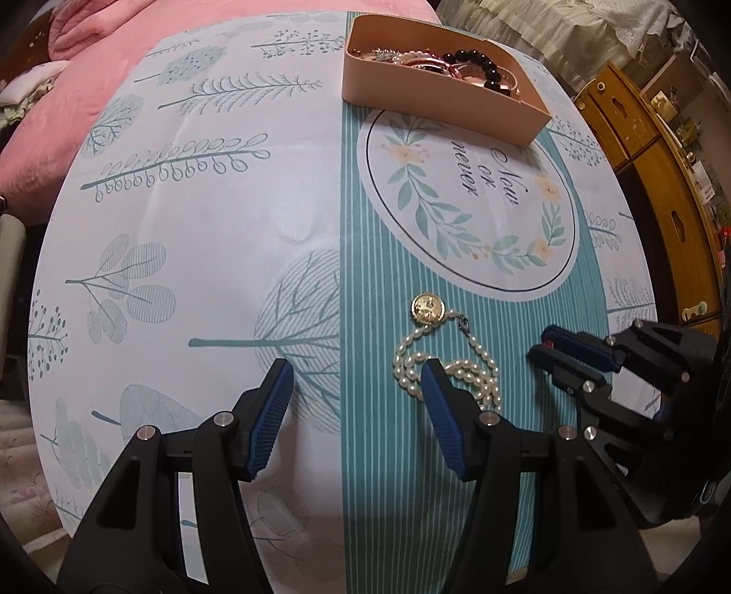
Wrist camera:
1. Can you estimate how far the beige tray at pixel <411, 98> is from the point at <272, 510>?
29.5 centimeters.
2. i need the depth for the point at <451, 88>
16.5 centimeters.
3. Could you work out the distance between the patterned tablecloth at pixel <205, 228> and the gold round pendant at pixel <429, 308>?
14.3 centimeters.
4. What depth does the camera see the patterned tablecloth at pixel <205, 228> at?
15.4 centimeters.
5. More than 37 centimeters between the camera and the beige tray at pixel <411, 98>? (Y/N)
N.
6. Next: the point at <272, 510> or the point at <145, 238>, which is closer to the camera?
The point at <272, 510>.
